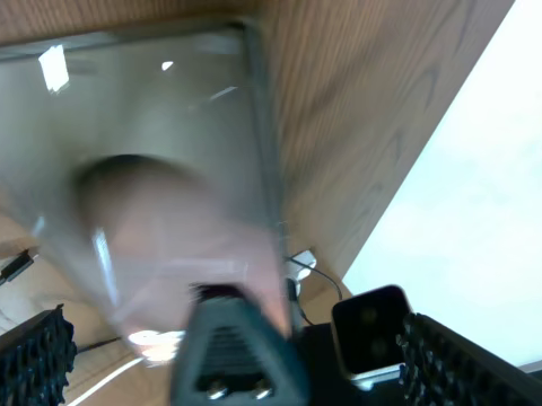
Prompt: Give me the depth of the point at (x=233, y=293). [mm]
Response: Around 134 millimeters.

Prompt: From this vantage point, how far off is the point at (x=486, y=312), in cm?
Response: It's 69.5 centimeters away.

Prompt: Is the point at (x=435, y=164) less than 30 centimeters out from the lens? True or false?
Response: false

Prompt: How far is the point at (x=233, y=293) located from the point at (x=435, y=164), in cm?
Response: I get 58.8 centimeters.

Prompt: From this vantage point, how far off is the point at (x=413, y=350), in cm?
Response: It's about 9.6 centimeters away.

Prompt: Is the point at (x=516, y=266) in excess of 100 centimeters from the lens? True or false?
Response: false

